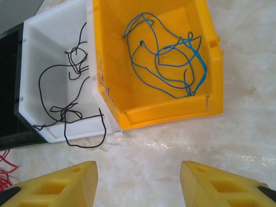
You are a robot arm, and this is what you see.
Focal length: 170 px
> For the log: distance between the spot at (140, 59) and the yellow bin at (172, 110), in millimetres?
105 millimetres
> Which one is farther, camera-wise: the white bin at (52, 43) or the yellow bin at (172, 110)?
the white bin
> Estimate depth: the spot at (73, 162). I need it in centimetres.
26.7 centimetres
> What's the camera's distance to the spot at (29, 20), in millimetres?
247 millimetres
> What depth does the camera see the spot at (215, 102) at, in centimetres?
17.3 centimetres
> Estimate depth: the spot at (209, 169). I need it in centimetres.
7.8 centimetres
